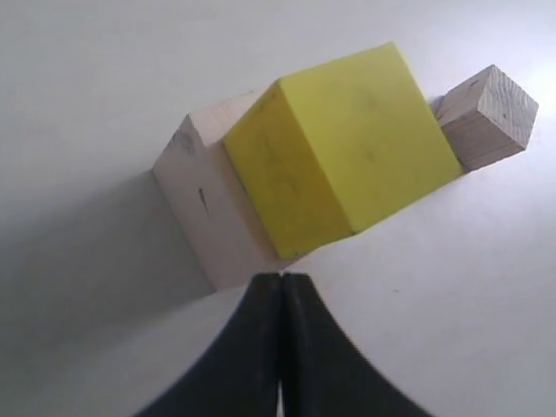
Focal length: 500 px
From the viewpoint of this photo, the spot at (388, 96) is 19 cm away.
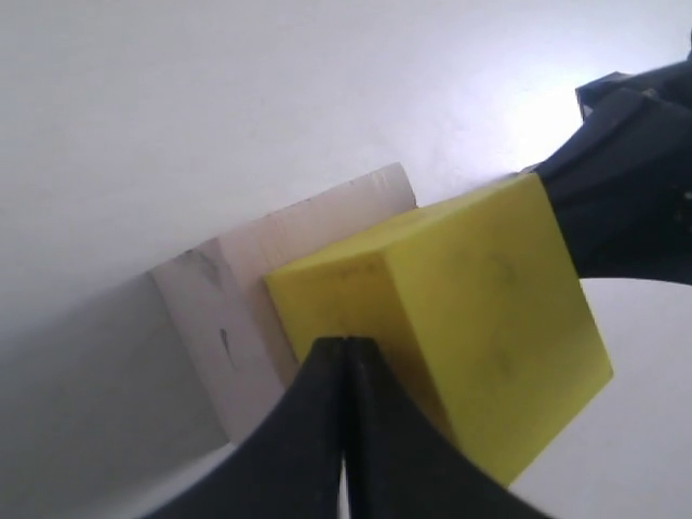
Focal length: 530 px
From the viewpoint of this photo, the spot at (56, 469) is 19 cm away.
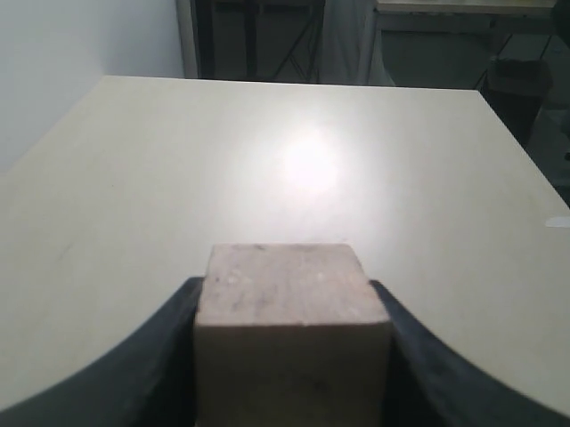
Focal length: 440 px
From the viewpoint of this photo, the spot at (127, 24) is 92 cm away.
